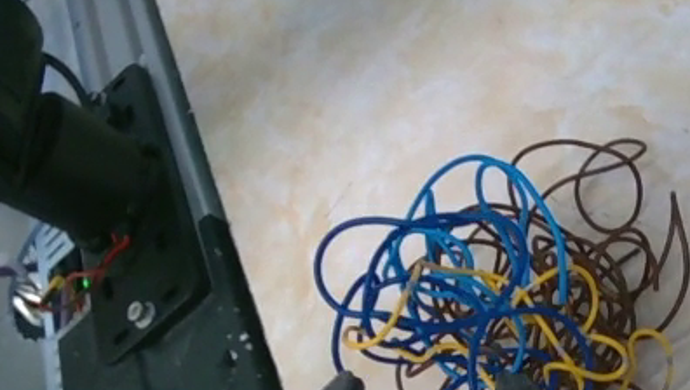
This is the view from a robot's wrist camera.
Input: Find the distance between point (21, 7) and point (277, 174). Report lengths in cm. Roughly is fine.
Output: Roughly 13 cm.
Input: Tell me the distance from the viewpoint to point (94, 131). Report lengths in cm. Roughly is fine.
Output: Maybe 41 cm.
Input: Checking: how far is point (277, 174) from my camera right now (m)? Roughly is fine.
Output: Close to 0.39 m.
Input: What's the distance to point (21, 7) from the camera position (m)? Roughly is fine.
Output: 0.37 m or so.
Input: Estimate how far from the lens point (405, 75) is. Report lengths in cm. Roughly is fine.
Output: Estimated at 36 cm.
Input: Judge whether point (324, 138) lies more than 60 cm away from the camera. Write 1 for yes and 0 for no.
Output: 0
